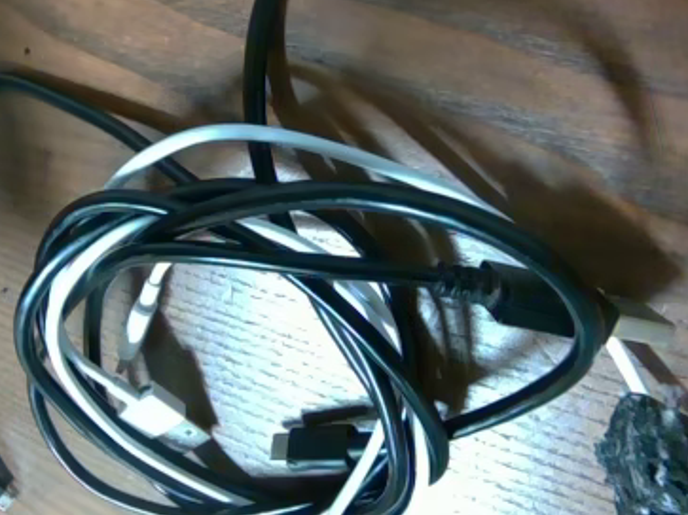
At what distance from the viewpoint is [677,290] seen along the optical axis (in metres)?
0.121

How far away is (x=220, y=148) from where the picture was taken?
14.0cm

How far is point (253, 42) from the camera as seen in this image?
124 mm

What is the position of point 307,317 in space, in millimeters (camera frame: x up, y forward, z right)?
(-14, 150, -9)

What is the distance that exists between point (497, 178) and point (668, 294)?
0.124 feet

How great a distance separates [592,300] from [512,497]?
0.069m

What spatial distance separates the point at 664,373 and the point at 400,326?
52 millimetres

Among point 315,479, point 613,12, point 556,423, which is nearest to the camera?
point 613,12

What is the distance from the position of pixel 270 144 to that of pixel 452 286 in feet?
0.171

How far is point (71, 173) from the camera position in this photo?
0.157m

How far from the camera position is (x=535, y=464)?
0.476 ft

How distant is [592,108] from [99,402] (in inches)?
5.21

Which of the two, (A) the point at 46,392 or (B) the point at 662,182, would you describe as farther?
(A) the point at 46,392

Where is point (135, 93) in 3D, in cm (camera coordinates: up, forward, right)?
(3.9, 14.1, -5.0)

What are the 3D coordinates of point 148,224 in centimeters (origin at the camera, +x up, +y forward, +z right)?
(0.6, 11.7, -3.8)

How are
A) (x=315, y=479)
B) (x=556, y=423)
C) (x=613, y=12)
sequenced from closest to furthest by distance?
1. (x=613, y=12)
2. (x=556, y=423)
3. (x=315, y=479)

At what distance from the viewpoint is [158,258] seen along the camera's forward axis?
118 millimetres

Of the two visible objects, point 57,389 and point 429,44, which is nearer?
point 429,44

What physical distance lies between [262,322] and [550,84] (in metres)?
0.085

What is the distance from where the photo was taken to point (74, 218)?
0.118 m

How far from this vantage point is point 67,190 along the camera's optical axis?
159 mm

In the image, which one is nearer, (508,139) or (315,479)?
(508,139)

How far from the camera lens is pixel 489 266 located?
0.113 meters
